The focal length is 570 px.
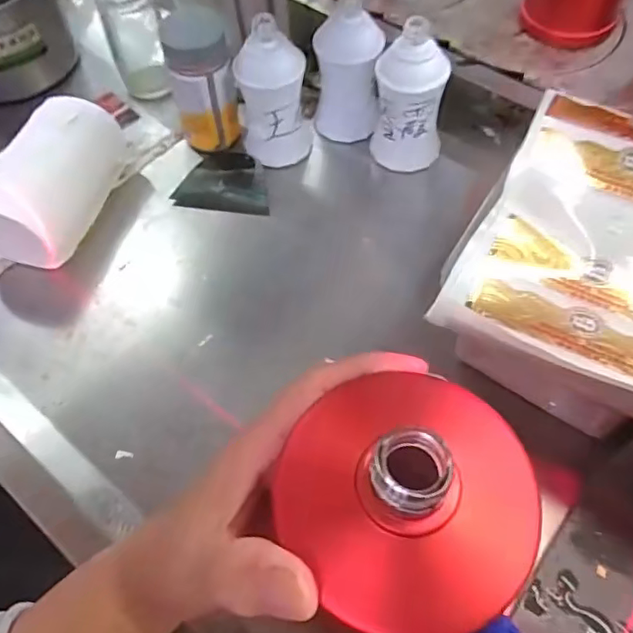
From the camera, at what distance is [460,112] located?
532 millimetres

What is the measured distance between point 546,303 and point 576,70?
28.1 centimetres

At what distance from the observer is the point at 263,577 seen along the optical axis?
0.182m

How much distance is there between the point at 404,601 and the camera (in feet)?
0.619

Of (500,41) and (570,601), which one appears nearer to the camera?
(570,601)

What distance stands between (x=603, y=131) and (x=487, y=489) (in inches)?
13.05

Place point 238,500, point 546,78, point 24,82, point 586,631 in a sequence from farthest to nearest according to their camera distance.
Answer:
point 24,82
point 546,78
point 586,631
point 238,500

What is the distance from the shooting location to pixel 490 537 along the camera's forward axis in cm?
19.3

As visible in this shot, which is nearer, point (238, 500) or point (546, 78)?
point (238, 500)

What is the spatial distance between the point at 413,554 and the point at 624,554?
19.5 centimetres

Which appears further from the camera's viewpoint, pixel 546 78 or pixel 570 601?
pixel 546 78

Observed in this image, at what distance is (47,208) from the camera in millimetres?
433

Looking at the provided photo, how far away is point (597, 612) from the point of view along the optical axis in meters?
0.308

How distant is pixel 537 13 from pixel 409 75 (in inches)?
6.93

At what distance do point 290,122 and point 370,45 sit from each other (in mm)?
88

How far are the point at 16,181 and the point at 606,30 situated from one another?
1.731 ft

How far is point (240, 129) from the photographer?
0.516 metres

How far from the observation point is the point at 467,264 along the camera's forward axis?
36.3 cm

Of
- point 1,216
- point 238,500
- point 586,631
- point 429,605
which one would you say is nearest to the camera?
point 429,605

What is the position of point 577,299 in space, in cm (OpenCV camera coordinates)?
(16.3, -1.1, 35.7)

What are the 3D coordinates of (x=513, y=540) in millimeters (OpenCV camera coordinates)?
(65, 74, 190)

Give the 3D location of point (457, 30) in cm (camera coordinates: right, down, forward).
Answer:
(13.7, -27.8, 55.3)

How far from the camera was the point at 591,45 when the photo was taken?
0.529 m
